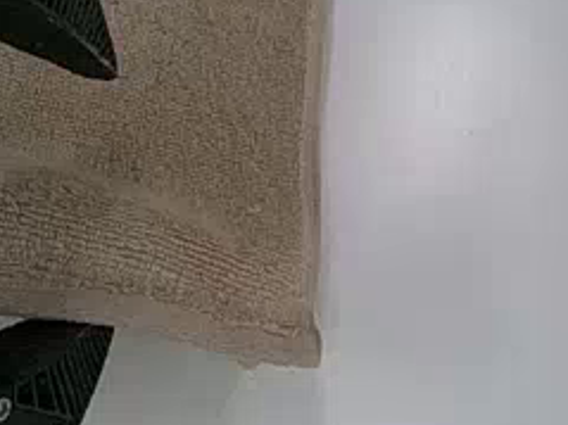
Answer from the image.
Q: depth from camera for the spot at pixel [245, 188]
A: 22.2 cm
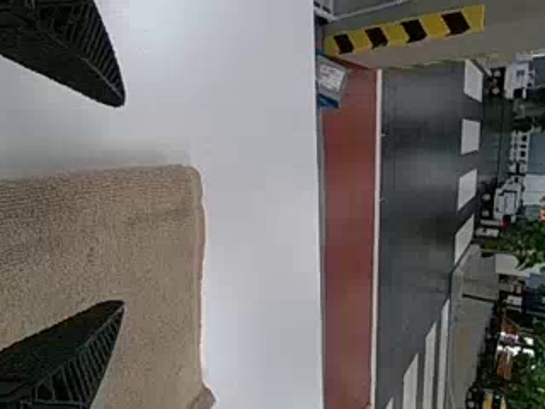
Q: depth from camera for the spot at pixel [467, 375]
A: 814.9 cm
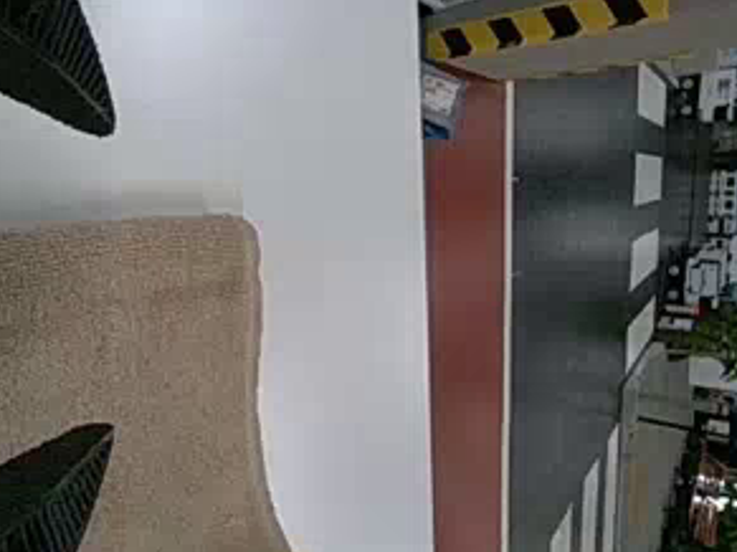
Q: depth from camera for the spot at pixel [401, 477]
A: 51.0 cm
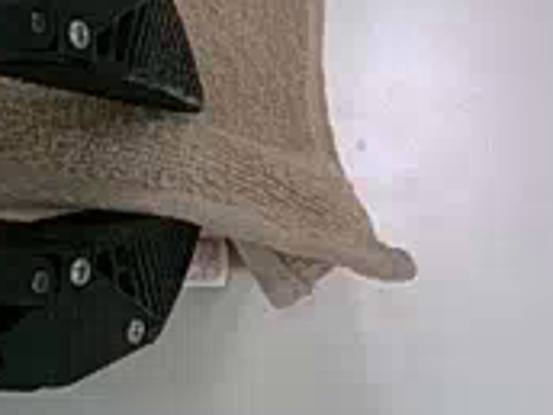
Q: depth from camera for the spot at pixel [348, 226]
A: 24.4 cm
